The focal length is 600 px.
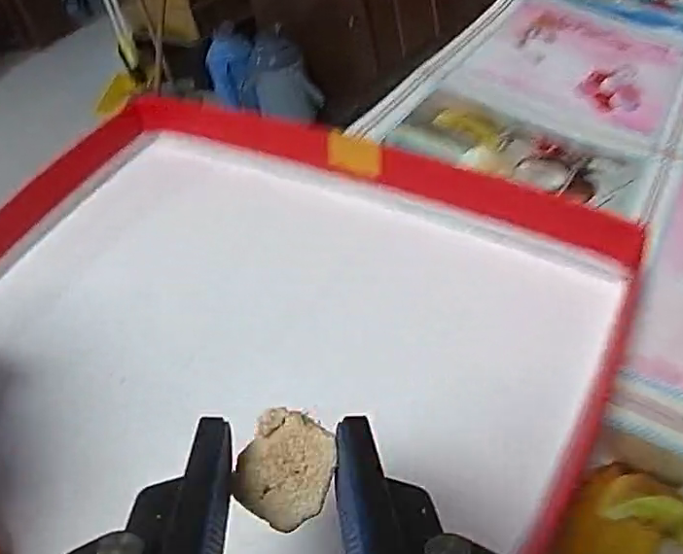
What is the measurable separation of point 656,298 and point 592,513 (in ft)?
0.310

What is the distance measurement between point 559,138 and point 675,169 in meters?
0.064

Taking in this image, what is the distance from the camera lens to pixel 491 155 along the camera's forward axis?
0.290 m

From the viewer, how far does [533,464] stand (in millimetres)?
172

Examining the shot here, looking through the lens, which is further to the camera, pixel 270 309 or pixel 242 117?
pixel 242 117

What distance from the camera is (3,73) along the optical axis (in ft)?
10.056

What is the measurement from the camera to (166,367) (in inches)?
8.32

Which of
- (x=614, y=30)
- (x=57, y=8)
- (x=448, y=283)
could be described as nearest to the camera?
(x=448, y=283)

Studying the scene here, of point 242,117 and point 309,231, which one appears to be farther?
point 242,117

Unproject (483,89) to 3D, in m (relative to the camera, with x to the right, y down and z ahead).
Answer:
(0.083, -0.107, 0.328)

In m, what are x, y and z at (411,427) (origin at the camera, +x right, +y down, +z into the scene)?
(0.023, 0.048, 0.186)

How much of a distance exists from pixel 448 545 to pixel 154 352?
0.164 metres

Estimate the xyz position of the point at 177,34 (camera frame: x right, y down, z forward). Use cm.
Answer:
(-58.7, -90.1, 202.5)

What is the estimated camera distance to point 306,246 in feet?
0.810

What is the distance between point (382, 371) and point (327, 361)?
0.020 metres

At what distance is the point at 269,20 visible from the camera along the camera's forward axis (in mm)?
1659

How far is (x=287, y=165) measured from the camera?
278mm

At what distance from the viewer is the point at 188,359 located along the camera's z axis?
21.3cm

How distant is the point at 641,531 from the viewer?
0.505ft

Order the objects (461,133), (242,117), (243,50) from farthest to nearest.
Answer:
(243,50)
(461,133)
(242,117)

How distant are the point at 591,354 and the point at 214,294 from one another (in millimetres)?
145

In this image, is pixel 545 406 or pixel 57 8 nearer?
pixel 545 406

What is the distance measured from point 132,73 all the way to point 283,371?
2288 millimetres
